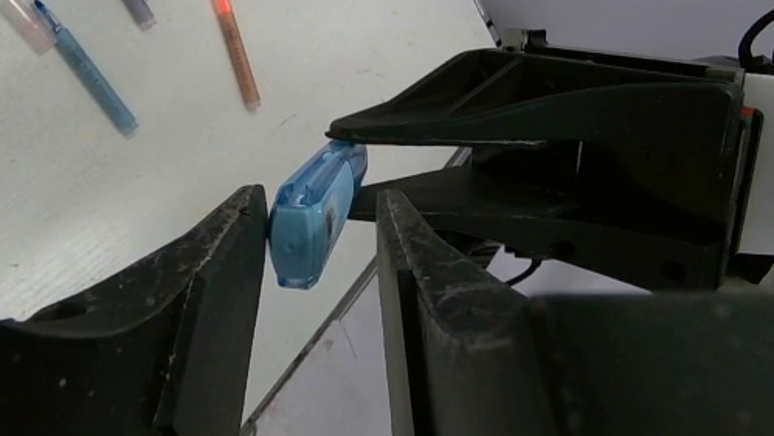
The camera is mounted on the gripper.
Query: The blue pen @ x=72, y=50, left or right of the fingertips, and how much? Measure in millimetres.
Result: 176 millimetres to the left
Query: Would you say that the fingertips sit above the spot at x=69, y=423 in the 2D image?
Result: yes
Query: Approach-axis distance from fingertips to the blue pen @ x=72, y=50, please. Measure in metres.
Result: around 0.216 metres
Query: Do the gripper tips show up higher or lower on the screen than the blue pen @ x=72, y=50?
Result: lower
